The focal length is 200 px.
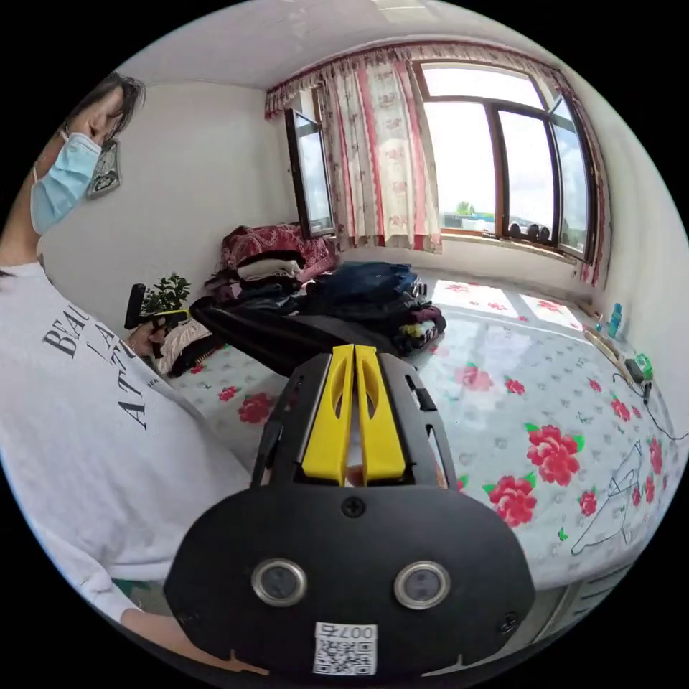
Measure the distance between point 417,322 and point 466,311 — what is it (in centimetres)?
69.7

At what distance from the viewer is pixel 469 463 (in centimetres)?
44.7

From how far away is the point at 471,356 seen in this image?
0.845 meters

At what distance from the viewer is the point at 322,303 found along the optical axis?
107.8 centimetres

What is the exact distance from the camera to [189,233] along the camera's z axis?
1.544 metres

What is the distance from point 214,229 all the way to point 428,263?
2.486m

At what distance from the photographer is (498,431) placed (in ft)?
1.658

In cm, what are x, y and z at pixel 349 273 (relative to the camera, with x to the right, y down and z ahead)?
(3.7, -40.3, 101.6)

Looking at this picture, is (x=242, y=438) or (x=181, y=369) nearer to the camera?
(x=242, y=438)

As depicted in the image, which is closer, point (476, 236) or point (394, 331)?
point (394, 331)

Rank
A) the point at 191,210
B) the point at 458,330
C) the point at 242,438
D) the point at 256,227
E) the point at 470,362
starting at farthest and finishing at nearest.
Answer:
the point at 256,227 → the point at 191,210 → the point at 458,330 → the point at 470,362 → the point at 242,438

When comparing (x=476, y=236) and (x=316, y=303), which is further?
(x=476, y=236)

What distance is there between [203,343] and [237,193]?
199.2cm

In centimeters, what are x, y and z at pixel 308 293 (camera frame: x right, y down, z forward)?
(-19.8, -33.3, 116.8)

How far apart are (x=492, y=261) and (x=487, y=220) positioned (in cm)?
56.2

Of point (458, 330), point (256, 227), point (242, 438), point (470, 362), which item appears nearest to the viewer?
point (242, 438)

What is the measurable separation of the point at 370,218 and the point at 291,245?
0.976 meters

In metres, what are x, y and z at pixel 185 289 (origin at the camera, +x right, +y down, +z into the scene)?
(-1.277, -0.489, 1.307)

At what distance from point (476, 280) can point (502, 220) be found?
0.820 metres

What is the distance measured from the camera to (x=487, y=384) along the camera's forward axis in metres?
0.684

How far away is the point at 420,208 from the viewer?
5.712 feet

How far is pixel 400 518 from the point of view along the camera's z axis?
0.040 meters

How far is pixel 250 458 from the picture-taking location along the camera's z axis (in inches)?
21.00
